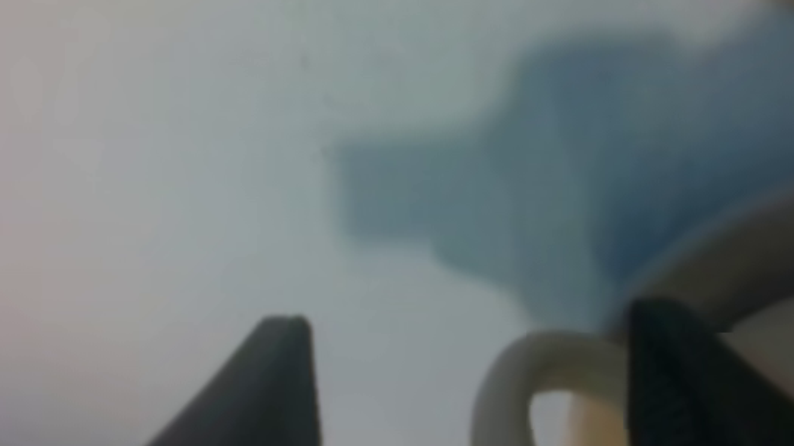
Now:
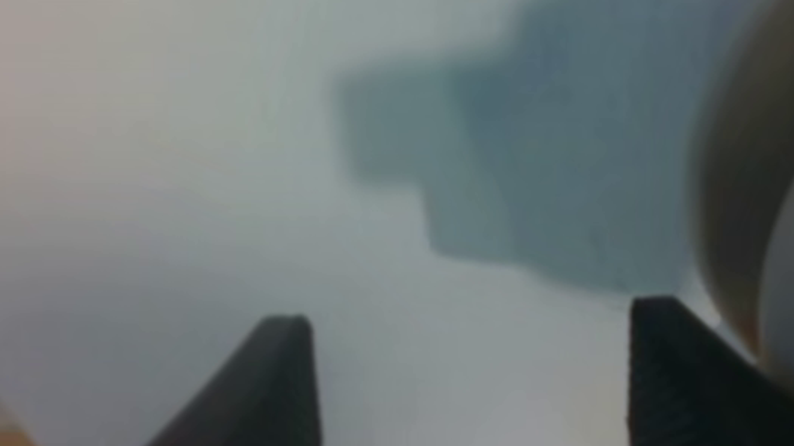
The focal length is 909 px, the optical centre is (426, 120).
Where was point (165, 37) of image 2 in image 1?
[22, 222]
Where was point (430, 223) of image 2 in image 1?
hidden
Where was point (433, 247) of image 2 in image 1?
hidden
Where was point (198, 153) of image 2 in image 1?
[45, 321]
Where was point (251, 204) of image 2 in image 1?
[90, 369]
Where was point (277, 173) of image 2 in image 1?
[115, 343]
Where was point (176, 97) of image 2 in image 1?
[28, 273]
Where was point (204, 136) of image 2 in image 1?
[51, 308]
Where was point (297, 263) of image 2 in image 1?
[128, 423]
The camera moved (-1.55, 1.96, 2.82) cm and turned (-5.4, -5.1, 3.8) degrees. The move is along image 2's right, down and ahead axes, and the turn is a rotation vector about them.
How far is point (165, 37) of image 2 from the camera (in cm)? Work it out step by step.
Match in image 1: (22, 222)
Lens distortion: small
Without the rotation = (22, 222) rotated by (5.4, 5.1, -3.8) degrees = (122, 157)
Parallax in y = 157 − 37 = 120 px
Pixels from centre = 157 − 120 = 37 px
Depth = (focal length × move down − pixels from centre × move ahead) / parallax = (909 × 1.96 − 37 × 2.82) / 120 = (1781.64 − 104.34) / 120 = 1677.3 / 120 = 14.0 cm
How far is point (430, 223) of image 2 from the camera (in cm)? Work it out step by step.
Match in image 1: hidden, so can't triangulate
Depth ≈ 15.3 cm
